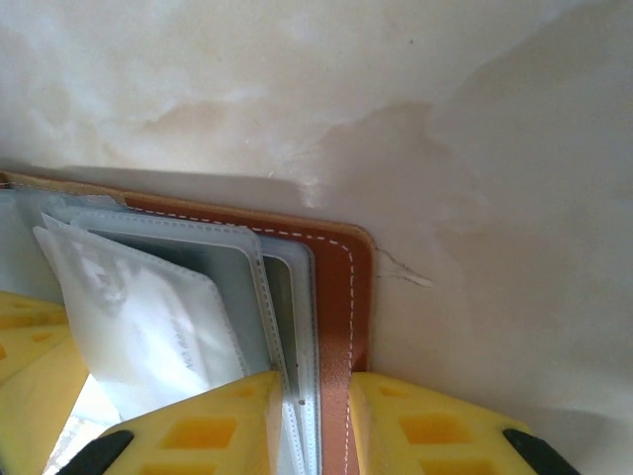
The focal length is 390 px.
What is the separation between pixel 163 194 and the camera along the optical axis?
0.291 feet

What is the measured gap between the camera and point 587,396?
73 millimetres

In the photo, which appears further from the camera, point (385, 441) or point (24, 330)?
point (24, 330)

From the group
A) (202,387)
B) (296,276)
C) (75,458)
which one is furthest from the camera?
(202,387)

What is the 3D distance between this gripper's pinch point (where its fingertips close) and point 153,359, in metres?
0.04

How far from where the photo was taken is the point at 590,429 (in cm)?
7.7

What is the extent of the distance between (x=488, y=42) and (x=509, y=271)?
0.04 m

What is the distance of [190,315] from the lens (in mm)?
87

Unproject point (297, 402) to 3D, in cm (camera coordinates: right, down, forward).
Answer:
(-0.5, 4.1, 9.9)

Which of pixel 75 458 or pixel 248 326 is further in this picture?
pixel 248 326

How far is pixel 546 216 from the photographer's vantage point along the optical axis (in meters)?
0.06

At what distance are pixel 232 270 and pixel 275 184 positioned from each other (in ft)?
0.07

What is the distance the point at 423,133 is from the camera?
6.1 cm

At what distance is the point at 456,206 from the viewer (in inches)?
2.54

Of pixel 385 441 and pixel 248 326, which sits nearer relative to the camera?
pixel 385 441

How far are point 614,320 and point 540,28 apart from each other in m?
0.05

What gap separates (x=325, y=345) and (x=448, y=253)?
0.115 ft

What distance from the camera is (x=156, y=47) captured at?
0.07 m

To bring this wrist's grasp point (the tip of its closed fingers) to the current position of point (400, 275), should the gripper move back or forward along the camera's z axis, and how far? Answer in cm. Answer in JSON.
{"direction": "back", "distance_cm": 1.8}

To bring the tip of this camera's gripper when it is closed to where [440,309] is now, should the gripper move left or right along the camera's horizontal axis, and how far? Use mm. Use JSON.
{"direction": "right", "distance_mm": 24}

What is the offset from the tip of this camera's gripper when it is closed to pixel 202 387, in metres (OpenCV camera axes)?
(-0.030, 0.003, 0.007)

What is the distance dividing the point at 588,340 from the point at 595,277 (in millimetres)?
13

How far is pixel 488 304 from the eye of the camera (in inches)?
2.80

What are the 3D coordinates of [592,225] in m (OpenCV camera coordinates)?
(0.042, -0.003, 0.058)

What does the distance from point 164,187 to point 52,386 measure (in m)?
0.06

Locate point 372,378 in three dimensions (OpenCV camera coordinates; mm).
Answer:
(12, 29, 84)

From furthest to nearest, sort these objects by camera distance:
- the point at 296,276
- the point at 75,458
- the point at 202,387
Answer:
the point at 202,387 → the point at 296,276 → the point at 75,458
